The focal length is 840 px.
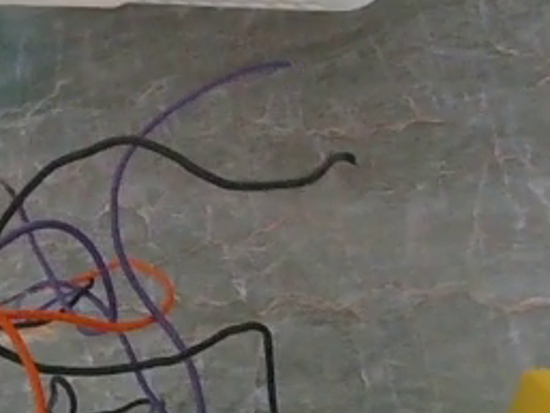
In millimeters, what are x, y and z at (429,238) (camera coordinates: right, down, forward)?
(44, 9, 256)

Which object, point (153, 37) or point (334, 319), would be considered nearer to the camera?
point (334, 319)

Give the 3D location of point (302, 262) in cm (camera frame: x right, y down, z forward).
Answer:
(0.8, 1.7, 27.0)

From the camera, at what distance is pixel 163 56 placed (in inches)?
12.21

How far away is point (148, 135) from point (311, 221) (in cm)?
7.3

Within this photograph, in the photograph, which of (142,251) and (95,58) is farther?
(95,58)

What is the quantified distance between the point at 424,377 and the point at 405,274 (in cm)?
2.9

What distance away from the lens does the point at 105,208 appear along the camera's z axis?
0.306 metres

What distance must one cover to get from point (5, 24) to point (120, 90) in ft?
0.250

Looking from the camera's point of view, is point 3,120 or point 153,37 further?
point 3,120

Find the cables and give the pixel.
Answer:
(101, 381)

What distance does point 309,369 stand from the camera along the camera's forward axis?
0.262m

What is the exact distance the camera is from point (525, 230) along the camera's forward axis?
0.806 ft

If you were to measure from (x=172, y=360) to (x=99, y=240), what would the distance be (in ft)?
0.176

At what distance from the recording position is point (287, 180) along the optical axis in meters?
0.278

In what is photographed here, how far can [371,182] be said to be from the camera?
0.874 ft

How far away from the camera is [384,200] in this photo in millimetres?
264

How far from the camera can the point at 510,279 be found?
9.63 inches
